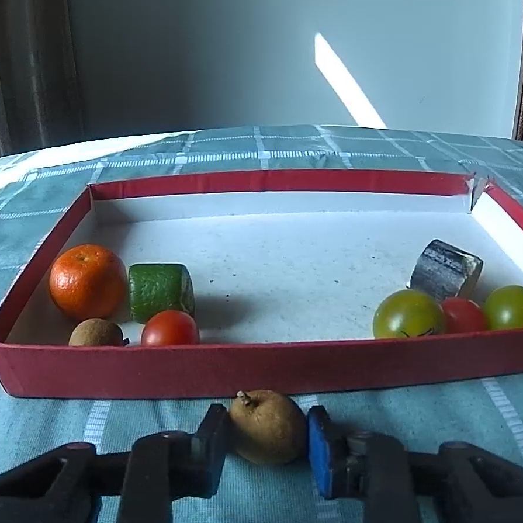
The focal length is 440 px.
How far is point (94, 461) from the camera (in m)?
0.090
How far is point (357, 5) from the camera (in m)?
0.873
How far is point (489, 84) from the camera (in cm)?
89.9
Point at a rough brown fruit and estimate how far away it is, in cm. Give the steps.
Location: (267, 426)
Edge pixels: (267, 390), (267, 465)
Span in the image = 465 − 390 = 75 px
Actual span ≈ 2.6 cm
Depth = focal length × actual span ÷ span in the image = 440 × 2.6 ÷ 75 = 15.3 cm
